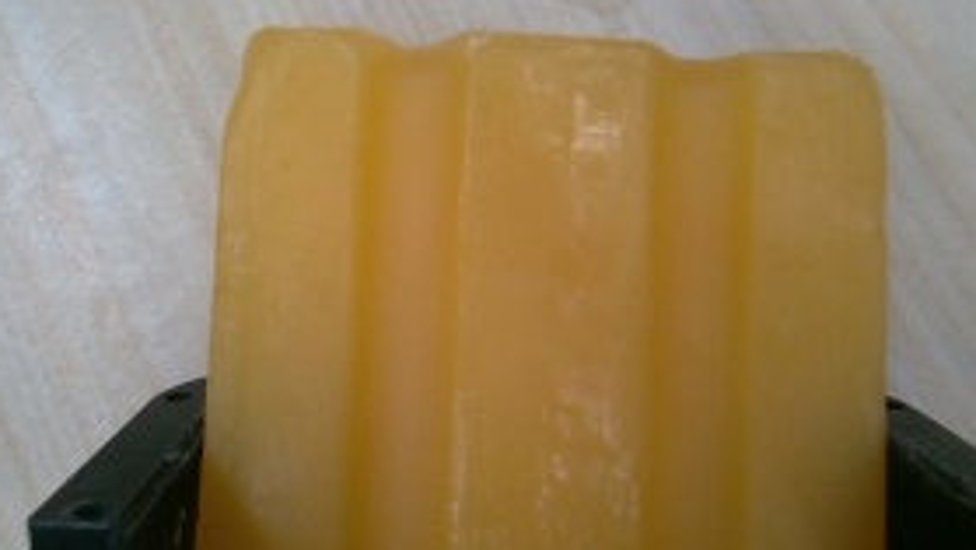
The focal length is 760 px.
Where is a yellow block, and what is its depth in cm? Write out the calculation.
Location: (540, 534)
Edges: (211, 406), (879, 406)
Apparent size = 879 - 211 = 668 px
Actual size ≈ 6.5 cm
Distance = focal length * actual size / apparent size = 760 * 6.5 / 668 = 7.4 cm
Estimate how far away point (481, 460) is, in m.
0.07
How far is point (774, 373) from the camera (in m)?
0.07
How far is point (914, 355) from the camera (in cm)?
10.8
